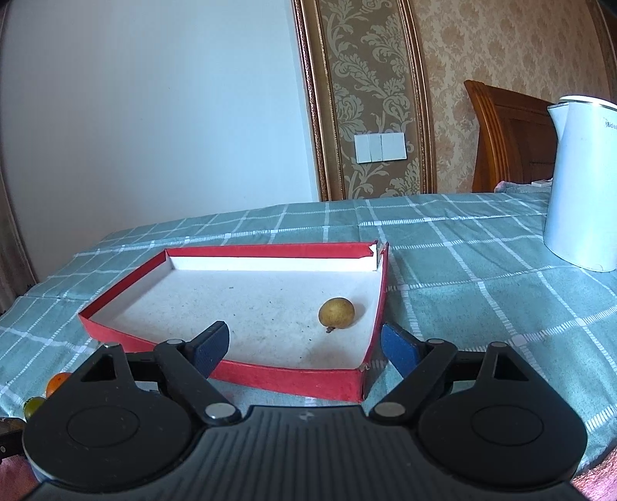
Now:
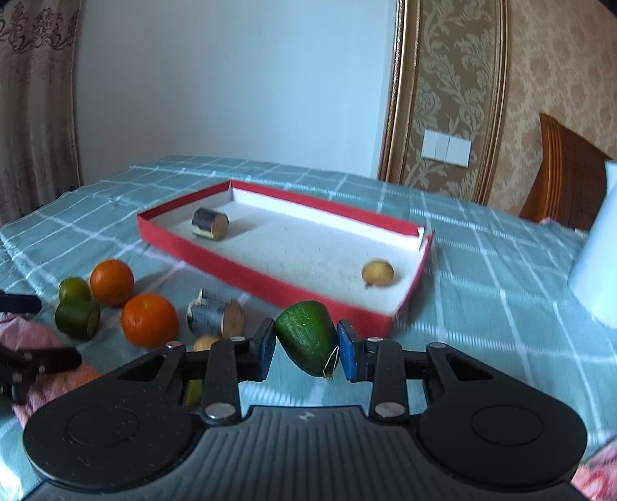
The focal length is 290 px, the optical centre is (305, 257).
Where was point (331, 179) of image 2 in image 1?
[271, 216]
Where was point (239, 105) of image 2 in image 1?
[164, 164]
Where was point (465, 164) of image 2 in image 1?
[403, 156]
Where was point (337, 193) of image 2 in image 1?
[279, 229]
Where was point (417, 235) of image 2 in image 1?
[370, 254]
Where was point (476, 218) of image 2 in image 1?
[430, 209]
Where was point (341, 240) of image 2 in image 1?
[292, 284]
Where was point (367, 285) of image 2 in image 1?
[329, 330]
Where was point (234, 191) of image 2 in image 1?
[173, 259]
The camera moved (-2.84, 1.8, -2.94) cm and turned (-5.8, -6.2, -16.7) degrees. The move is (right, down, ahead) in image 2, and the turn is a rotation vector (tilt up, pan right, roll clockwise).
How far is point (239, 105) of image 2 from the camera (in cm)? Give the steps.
Match in image 1: (164, 164)
Lens distortion: too large to triangulate
Estimated depth ≈ 83.6 cm
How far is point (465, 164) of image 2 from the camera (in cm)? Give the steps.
Match in image 1: (403, 156)
Lens distortion: too large to triangulate
Estimated depth ≈ 79.9 cm
